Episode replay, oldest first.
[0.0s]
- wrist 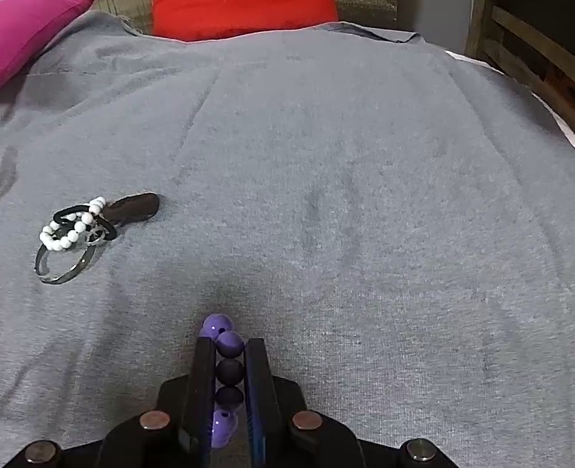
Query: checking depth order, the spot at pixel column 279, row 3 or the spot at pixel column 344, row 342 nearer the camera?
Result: spot at pixel column 344, row 342
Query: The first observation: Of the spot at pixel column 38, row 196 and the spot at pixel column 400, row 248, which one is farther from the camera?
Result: spot at pixel column 38, row 196
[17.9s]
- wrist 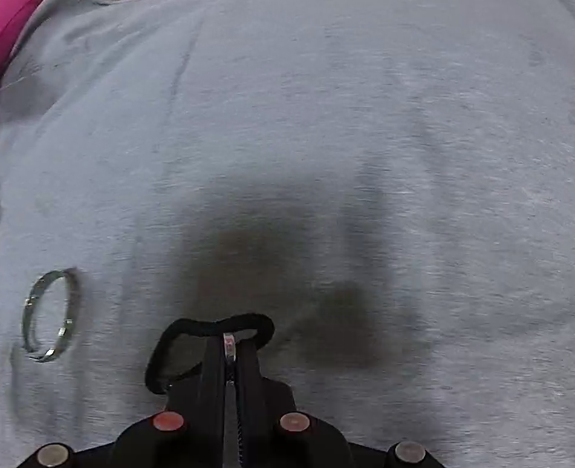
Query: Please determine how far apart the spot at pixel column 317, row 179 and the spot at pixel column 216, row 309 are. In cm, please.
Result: 7.8
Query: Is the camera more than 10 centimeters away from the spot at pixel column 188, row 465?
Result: No
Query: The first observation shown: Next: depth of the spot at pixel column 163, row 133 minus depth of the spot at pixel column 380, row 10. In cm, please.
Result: -45.5
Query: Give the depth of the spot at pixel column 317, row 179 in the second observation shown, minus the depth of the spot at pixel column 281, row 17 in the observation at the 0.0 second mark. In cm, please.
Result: -48.6
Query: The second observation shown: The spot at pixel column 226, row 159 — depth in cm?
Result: 20.8
